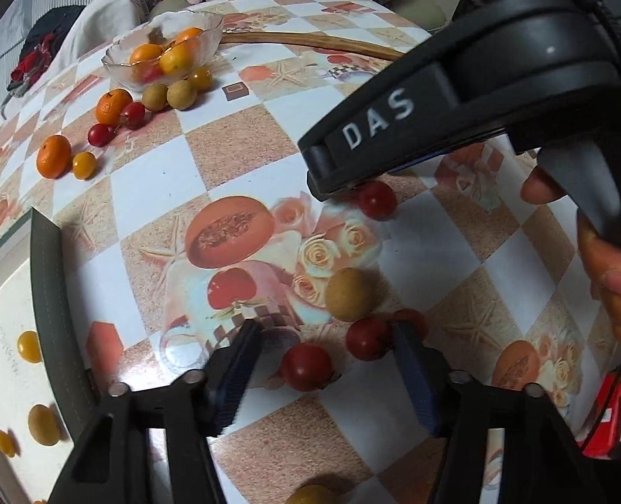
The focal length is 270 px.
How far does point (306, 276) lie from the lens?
14.0 centimetres

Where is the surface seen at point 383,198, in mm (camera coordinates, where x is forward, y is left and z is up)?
(142, -40, 30)

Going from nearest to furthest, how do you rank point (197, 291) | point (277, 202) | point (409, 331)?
1. point (409, 331)
2. point (197, 291)
3. point (277, 202)

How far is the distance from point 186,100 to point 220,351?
7.33 inches

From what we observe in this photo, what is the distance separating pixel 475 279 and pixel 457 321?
1.27 inches

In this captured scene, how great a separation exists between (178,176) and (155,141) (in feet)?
0.154

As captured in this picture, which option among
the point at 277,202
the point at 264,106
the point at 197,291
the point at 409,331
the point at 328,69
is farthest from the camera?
the point at 328,69

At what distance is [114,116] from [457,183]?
28.1 centimetres

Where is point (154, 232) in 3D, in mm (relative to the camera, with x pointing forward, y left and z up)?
(142, 94, 12)

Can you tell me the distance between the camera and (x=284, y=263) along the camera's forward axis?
0.142 metres

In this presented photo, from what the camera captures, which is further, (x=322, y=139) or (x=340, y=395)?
(x=340, y=395)

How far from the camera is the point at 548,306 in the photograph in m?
0.144

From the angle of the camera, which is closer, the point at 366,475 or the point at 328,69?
the point at 366,475

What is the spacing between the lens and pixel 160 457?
0.315 feet

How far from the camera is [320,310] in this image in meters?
0.135

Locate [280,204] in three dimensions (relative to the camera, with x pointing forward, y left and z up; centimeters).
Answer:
(15.5, 1.8, 2.8)

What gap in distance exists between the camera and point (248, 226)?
14.8cm

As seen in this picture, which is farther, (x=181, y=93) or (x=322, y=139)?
(x=181, y=93)

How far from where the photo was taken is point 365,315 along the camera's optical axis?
4.87 inches

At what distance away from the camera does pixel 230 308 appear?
0.131 meters

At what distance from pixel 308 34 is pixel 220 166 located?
8.12 inches

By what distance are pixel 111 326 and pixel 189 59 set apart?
8.50 inches

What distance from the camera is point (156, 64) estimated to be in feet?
0.528
